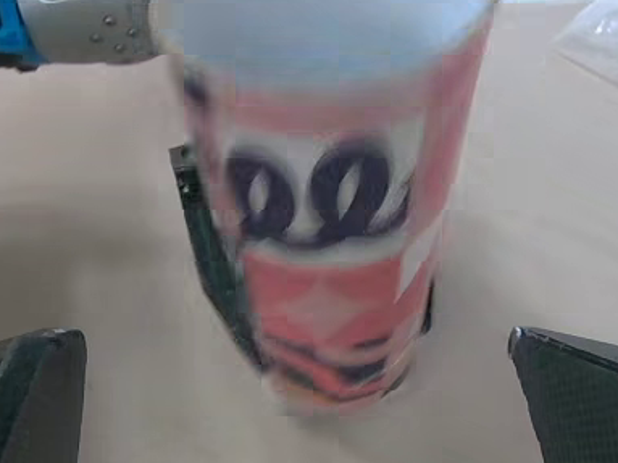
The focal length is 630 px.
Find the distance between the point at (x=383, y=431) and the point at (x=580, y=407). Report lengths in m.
Approximately 0.145 m.

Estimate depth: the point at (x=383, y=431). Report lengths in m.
Approximately 0.222 m.

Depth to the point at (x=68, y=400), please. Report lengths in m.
Approximately 0.081 m.

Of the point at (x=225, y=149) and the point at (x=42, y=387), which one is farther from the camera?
The point at (x=225, y=149).

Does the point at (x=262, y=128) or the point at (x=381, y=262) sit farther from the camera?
The point at (x=381, y=262).

